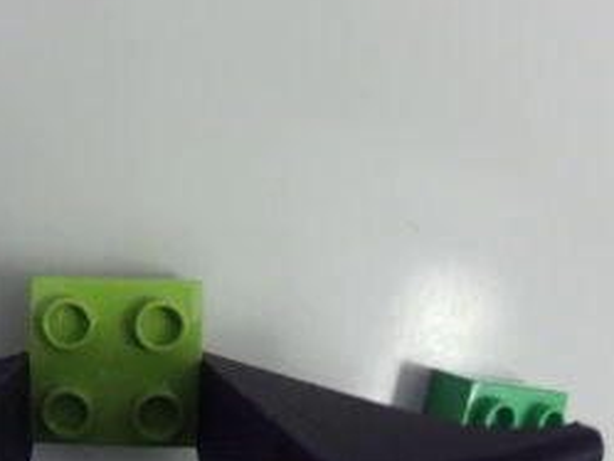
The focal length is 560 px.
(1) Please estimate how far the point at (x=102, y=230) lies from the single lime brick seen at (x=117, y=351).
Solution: Roughly 0.030 meters.
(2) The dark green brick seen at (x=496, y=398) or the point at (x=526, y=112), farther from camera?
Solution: The point at (x=526, y=112).
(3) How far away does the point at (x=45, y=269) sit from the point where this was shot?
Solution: Roughly 0.110 meters.
